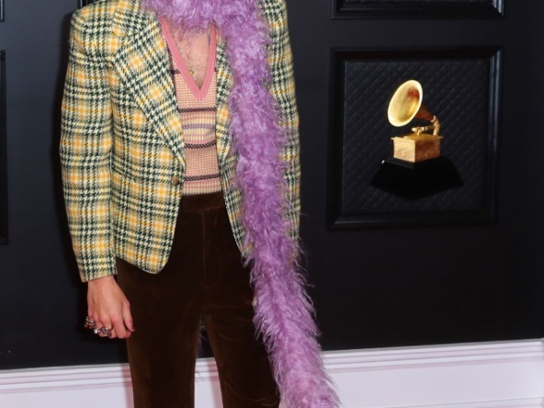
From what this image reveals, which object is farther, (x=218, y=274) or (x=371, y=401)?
(x=371, y=401)

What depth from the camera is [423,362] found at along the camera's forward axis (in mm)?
3639

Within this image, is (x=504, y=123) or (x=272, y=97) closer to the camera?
(x=272, y=97)

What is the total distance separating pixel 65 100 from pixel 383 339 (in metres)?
1.43

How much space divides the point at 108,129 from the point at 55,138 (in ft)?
2.69

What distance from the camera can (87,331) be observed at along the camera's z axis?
11.1 feet

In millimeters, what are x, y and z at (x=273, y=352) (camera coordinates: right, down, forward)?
(3, 293, 2570)

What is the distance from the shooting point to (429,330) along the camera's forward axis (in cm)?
366

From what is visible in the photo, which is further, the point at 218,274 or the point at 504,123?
the point at 504,123

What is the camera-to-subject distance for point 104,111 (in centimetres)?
251

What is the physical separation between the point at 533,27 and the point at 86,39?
1.55 meters

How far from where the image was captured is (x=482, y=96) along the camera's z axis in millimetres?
3597

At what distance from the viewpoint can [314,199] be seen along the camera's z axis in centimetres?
349

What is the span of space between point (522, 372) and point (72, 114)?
1.77m

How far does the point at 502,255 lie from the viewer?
3.69 metres

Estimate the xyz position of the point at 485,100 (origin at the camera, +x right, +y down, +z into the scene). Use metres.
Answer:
(0.58, -0.28, 3.60)

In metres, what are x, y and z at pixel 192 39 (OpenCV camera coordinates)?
(-0.15, -0.32, 2.54)

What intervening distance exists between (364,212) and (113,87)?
1.21m

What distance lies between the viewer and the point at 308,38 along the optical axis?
342 cm

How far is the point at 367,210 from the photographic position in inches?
140

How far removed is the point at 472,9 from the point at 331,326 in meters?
0.93
